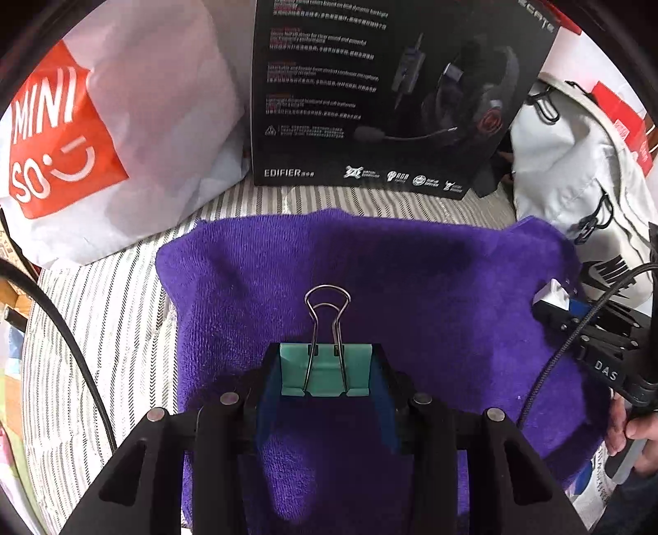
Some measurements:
From the camera, how far is the point at <428, 387>?
=> The depth at the point at <428, 387> is 12.8 cm.
Is it the case that the point at <193, 256> lies farther from the camera than the point at <311, 213>? Reply YES or NO.
=> NO
If you measured from the camera, would the point at <500, 350> or the point at <480, 175> be closer?
=> Between the point at <500, 350> and the point at <480, 175>, the one more in the foreground is the point at <500, 350>.
